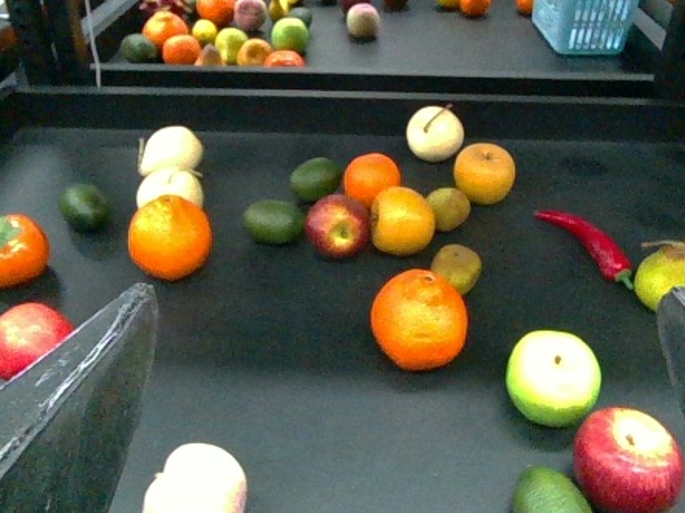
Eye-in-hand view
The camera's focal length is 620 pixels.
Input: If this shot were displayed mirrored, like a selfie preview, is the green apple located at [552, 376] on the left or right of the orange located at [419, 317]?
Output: left
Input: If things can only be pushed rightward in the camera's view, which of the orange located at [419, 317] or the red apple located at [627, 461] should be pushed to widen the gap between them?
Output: the red apple
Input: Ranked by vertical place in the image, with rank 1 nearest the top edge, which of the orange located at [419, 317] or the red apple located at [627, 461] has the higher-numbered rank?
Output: the red apple
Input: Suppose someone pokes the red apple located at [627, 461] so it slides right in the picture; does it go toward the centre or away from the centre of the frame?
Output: away from the centre
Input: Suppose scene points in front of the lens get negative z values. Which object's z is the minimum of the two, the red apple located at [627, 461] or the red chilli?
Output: the red chilli
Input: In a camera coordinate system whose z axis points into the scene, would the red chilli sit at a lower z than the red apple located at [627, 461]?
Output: no
